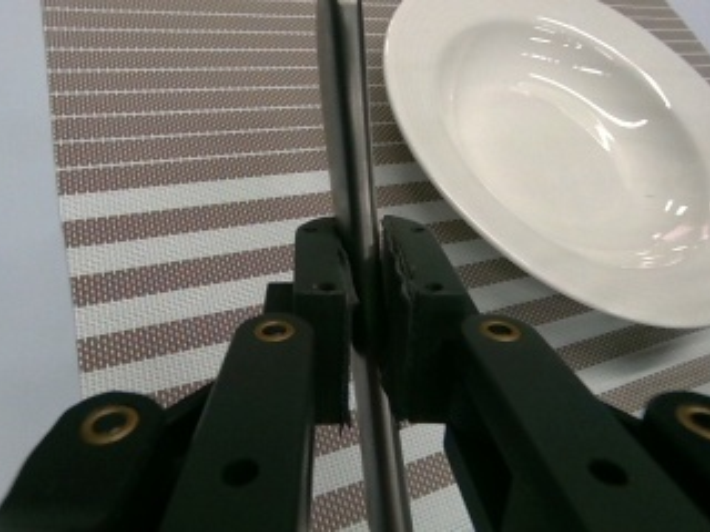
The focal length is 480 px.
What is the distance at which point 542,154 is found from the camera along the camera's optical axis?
0.252m

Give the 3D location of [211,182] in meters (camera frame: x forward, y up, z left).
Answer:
(0.193, 0.034, 0.058)

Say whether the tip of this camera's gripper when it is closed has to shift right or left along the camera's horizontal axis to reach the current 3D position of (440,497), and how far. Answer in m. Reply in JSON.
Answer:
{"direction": "right", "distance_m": 0.025}

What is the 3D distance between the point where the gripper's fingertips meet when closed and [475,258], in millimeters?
117

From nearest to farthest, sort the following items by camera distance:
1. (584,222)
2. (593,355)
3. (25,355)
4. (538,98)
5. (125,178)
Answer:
(25,355)
(125,178)
(593,355)
(584,222)
(538,98)

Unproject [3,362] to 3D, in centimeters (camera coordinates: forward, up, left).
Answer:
(14.1, -3.0, 10.9)

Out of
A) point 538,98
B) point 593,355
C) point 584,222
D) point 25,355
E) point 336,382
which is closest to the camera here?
point 336,382

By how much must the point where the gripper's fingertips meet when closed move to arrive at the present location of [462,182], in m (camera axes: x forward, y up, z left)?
(0.079, 0.039, -0.038)

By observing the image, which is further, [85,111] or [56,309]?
[85,111]

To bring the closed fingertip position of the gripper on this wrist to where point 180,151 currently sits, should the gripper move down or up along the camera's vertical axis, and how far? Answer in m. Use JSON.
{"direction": "up", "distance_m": 0.054}

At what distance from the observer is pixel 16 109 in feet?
0.590

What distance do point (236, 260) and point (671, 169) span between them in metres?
0.235

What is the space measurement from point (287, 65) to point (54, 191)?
0.125m

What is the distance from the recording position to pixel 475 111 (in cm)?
24.8

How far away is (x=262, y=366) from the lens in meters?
0.066

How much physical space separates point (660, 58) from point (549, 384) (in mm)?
295

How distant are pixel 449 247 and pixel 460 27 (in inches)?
4.55

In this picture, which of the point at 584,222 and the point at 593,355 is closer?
the point at 593,355

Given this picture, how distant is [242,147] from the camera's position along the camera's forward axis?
206 millimetres

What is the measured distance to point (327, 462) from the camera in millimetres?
159

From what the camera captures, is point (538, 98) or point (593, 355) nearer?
point (593, 355)

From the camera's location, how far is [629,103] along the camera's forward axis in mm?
279

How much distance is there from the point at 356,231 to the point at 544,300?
15.0cm

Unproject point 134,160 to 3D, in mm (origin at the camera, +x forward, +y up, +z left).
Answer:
(186, 42, 88)

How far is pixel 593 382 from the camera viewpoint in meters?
0.208

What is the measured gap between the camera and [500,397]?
0.206ft

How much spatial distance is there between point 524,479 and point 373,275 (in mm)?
51
